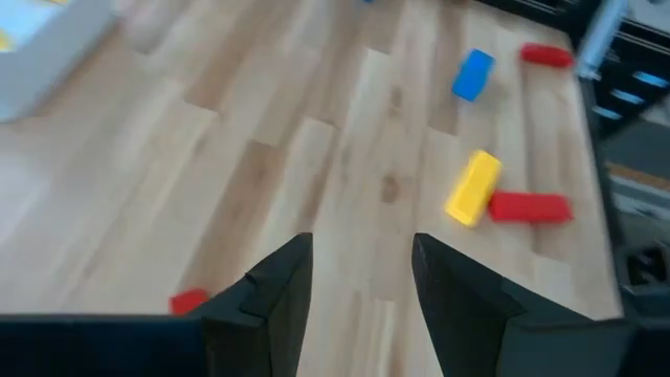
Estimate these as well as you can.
[request] To make 'the red bar block at x=186, y=297 is ___ the camera than the blue bar block at x=468, y=85' true, which would you put in the blank, closer to or farther from?
[reply] Closer to.
[request] Along the image's horizontal, which way should someone push the red bar block at x=186, y=297 to move it toward the blue bar block at x=468, y=85, left or right?
[reply] Right.
[request] Nudge the short yellow bar block at x=475, y=184 a little leftward in the picture: are the red bar block at x=186, y=297 and the short yellow bar block at x=475, y=184 then further apart or closer together?
[reply] Closer together.
[request] To touch the red bar block at x=186, y=297, would the camera have to travel farther than the blue bar block at x=468, y=85 is from it?
[reply] No.
